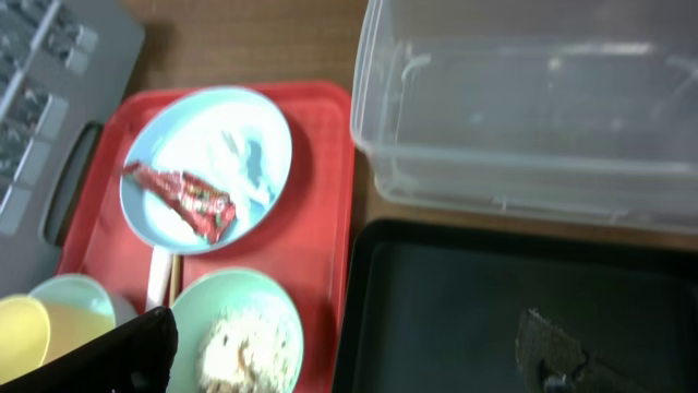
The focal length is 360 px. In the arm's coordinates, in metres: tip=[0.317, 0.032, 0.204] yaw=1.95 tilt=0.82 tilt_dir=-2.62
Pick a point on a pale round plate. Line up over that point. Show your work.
Pale round plate: at (180, 143)
Spot straight below the gripper: (386, 332)
Offset right in the picture: about -0.219 m
Offset up in the picture: about 0.195 m
Picture right, in the arm's axes = (cos(yaw), sin(yaw)) = (cos(1.95), sin(1.95)) = (-0.370, 0.929)
Picture up, in the arm's axes = (-sin(yaw), cos(yaw)) = (-0.929, -0.370)
Move = offset right * picture right + offset up * picture up = -0.219 * (-0.370, 0.929) + 0.195 * (-0.929, -0.370) = (-0.100, -0.276) m
New position = tip + move = (0.317, 0.032) + (-0.100, -0.276) = (0.217, -0.244) m
Length of the move = sqrt((-0.100)^2 + (-0.276)^2) = 0.294 m
Lined up already (within 0.02 m)? 0.294 >= 0.02, so no
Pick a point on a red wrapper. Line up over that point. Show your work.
Red wrapper: at (204, 206)
Spot straight below the gripper: (386, 332)
Offset right in the picture: about -0.172 m
Offset up in the picture: about 0.115 m
Picture right, in the arm's axes = (cos(yaw), sin(yaw)) = (cos(1.95), sin(1.95)) = (-0.370, 0.929)
Picture up, in the arm's axes = (-sin(yaw), cos(yaw)) = (-0.929, -0.370)
Move = offset right * picture right + offset up * picture up = -0.172 * (-0.370, 0.929) + 0.115 * (-0.929, -0.370) = (-0.043, -0.202) m
New position = tip + move = (0.317, 0.032) + (-0.043, -0.202) = (0.274, -0.170) m
Length of the move = sqrt((-0.043)^2 + (-0.202)^2) = 0.207 m
Lined up already (within 0.02 m)? 0.207 >= 0.02, so no
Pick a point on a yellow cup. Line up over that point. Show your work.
Yellow cup: at (33, 333)
Spot straight below the gripper: (386, 332)
Offset right in the picture: about -0.284 m
Offset up in the picture: about -0.002 m
Picture right, in the arm's axes = (cos(yaw), sin(yaw)) = (cos(1.95), sin(1.95)) = (-0.370, 0.929)
Picture up, in the arm's axes = (-sin(yaw), cos(yaw)) = (-0.929, -0.370)
Move = offset right * picture right + offset up * picture up = -0.284 * (-0.370, 0.929) + (-0.002) * (-0.929, -0.370) = (0.107, -0.263) m
New position = tip + move = (0.317, 0.032) + (0.107, -0.263) = (0.424, -0.231) m
Length of the move = sqrt(0.107^2 + (-0.263)^2) = 0.284 m
Lined up already (within 0.02 m)? 0.284 >= 0.02, so no
